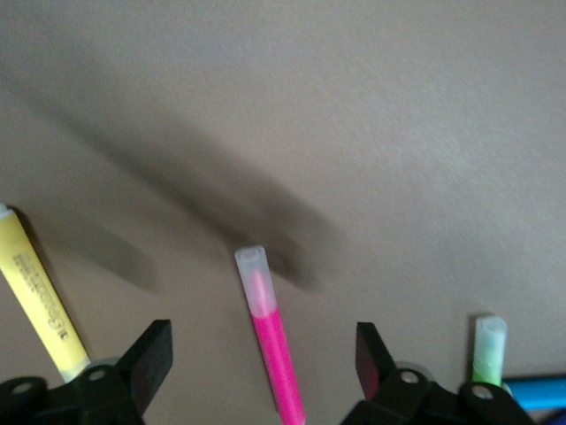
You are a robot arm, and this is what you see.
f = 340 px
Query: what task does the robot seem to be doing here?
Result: Probably picking up a marker
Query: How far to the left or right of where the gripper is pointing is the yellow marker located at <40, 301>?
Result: My estimate is 11.6 centimeters to the left.
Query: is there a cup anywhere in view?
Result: No, there is no cup in view.
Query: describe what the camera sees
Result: Two black gripper fingers are at the bottom edge over a plain greyish surface, with a pink marker between them, a yellow marker-like tube on the left, and green and blue marker-like items at the lower right.
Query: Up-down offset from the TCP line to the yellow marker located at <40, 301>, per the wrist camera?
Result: 1.8 centimeters up relative to the gripper axis.
